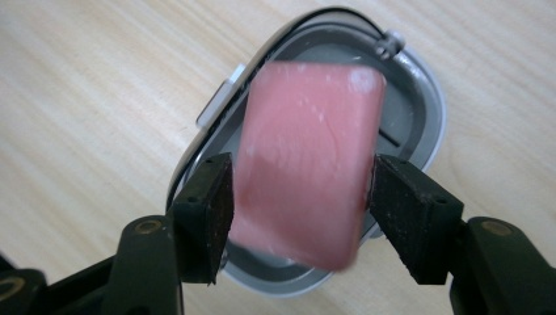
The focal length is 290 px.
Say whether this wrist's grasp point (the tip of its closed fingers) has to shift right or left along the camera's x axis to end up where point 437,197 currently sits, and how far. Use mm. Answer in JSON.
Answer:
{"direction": "right", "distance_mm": 31}

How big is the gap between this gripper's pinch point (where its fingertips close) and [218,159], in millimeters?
34

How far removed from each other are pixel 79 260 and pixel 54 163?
71 mm

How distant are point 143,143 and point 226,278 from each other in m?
0.104

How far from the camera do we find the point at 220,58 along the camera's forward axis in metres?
0.174

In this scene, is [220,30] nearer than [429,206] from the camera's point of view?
No

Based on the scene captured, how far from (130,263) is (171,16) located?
0.544 feet

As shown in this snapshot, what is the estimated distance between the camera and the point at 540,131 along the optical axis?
15.3 centimetres

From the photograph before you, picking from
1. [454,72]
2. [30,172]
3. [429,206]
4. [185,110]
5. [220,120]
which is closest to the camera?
[429,206]

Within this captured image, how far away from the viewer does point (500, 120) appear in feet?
0.511

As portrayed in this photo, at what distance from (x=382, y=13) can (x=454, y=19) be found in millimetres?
38

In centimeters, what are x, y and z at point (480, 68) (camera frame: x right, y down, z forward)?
(11.1, -4.8, 15.5)

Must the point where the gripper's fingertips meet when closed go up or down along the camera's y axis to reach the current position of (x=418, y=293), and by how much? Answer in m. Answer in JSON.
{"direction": "down", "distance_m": 0.075}

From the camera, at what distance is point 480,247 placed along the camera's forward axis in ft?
0.197

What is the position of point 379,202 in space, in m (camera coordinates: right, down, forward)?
(0.034, 0.015, 0.094)

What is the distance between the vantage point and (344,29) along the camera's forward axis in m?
0.140

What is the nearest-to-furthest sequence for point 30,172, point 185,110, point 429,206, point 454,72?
point 429,206, point 454,72, point 185,110, point 30,172

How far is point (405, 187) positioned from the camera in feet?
0.259

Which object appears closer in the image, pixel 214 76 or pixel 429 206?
pixel 429 206

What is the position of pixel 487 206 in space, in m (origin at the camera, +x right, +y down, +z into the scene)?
(0.119, 0.028, 0.161)

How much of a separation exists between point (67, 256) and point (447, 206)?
0.241 meters

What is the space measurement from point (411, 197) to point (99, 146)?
19.4 centimetres

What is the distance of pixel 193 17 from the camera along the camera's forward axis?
0.174 meters

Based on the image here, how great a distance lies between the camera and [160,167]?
186 mm

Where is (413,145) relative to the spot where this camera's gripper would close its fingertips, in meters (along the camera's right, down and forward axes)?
(0.061, -0.013, 0.034)

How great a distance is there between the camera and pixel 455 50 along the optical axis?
0.156 m

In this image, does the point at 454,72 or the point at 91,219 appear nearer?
the point at 454,72
